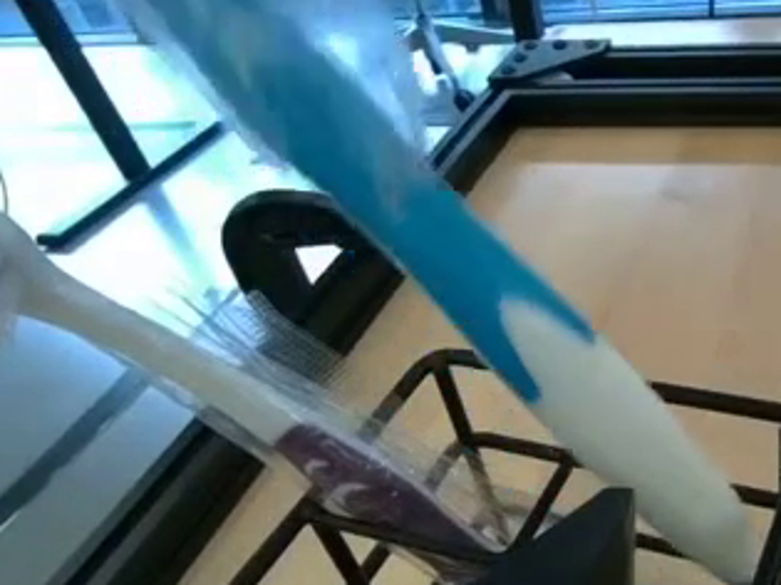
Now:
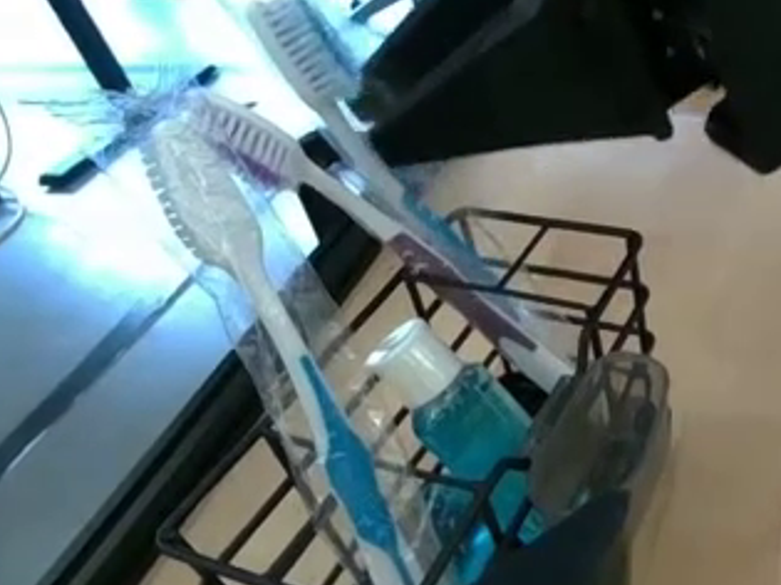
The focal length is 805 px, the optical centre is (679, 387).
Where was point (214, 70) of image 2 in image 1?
[219, 128]
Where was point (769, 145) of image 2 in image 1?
moved
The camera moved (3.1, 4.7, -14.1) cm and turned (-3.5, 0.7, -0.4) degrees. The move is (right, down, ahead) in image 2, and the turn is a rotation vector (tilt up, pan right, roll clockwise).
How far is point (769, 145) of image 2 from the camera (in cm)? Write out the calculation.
Same point in image 1: it moved, so can't triangulate
Depth by eye ~ 19.9 cm
